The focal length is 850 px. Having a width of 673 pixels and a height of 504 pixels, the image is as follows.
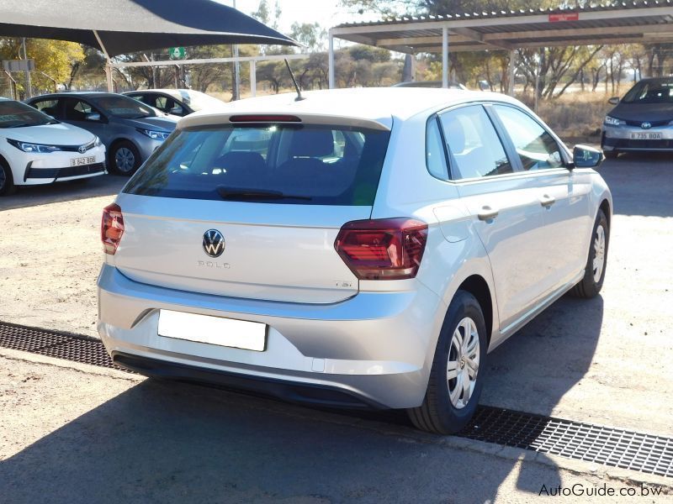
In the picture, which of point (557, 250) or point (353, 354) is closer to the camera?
point (353, 354)

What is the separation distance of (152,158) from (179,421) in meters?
1.32

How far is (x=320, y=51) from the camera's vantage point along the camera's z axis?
198 ft

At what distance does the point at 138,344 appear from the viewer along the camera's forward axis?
153 inches

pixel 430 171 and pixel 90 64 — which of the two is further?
pixel 90 64

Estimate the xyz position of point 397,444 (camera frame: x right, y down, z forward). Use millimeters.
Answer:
(281, 888, 3891)

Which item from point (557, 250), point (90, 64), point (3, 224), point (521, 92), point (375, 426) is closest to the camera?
point (375, 426)

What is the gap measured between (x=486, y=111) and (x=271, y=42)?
14.1m

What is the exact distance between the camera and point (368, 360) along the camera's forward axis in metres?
3.48

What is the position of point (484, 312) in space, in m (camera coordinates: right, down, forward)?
(0.76, 0.31, 4.30)

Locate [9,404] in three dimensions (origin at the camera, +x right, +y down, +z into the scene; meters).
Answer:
(-1.71, 0.80, 4.42)

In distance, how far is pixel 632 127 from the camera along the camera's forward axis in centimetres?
1582

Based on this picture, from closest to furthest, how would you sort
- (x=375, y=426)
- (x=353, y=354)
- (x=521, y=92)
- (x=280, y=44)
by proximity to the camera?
(x=353, y=354)
(x=375, y=426)
(x=280, y=44)
(x=521, y=92)

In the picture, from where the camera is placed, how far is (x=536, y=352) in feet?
17.1

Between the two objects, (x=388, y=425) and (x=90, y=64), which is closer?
(x=388, y=425)

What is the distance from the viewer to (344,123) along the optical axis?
377cm

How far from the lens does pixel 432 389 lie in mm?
3762

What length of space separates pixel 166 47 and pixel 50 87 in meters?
20.4

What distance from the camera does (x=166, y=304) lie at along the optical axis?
377 cm

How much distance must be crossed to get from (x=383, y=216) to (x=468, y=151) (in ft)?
3.41

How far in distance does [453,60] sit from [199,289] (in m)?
31.0

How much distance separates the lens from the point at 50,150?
12.6 m

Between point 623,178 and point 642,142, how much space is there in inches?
91.1
